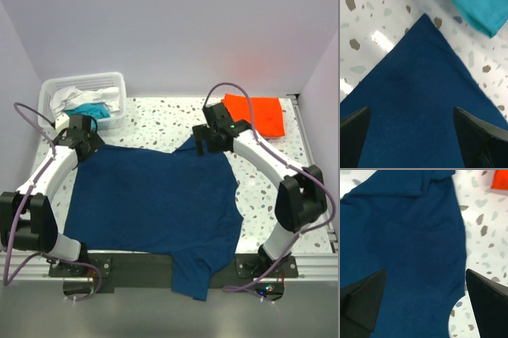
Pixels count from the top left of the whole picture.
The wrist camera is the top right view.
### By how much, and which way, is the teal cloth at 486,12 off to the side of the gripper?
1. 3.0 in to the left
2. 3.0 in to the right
2

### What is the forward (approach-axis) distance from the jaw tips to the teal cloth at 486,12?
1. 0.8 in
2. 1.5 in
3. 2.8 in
3

